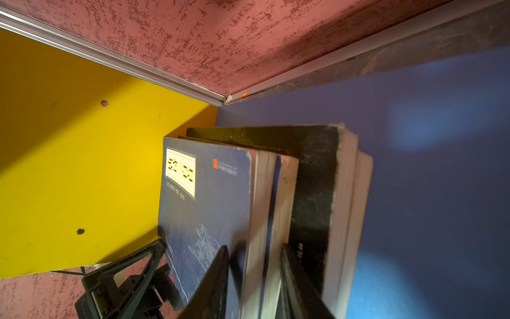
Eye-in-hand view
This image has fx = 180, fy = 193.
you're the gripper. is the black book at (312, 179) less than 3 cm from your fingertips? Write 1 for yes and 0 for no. 0
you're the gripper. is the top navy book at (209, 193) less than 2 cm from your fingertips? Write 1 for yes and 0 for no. 0
